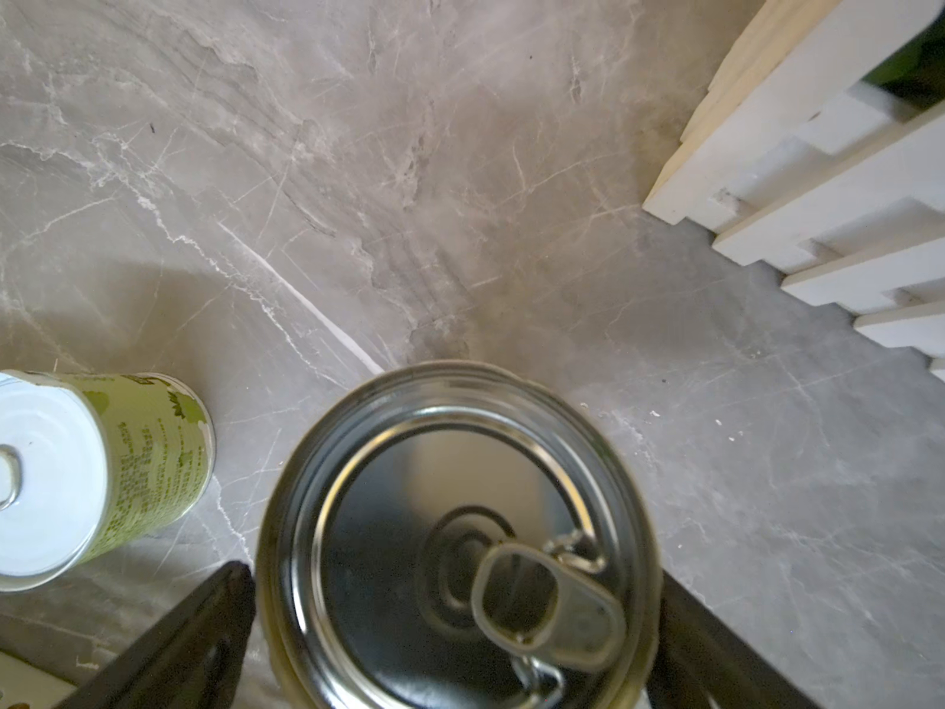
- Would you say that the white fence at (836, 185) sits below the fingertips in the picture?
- no
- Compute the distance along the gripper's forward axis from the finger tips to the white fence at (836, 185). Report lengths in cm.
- 7.9 cm
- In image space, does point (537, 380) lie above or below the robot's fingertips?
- above
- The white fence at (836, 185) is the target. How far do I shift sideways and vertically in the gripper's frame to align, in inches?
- right 5.2 in / up 3.0 in
